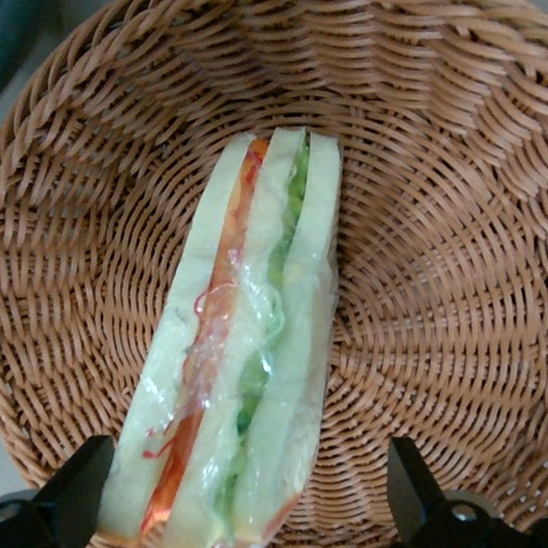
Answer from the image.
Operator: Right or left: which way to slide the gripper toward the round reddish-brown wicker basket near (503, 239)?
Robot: The answer is right.
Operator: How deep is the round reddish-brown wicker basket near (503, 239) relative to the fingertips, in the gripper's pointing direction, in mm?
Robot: Approx. 39 mm.
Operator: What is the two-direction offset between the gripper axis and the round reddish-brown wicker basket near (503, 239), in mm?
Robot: Go 100 mm right and 69 mm up.
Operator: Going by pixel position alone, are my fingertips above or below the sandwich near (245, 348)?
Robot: The fingertips appear below the sandwich near (245, 348) in the 2D image.
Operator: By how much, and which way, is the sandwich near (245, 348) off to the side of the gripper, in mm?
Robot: Should be 1 mm left.
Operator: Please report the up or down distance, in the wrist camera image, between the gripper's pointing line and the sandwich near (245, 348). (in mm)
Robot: Nudge it 41 mm up.
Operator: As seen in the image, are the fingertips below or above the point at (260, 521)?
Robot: The fingertips appear above the point at (260, 521) in the image.
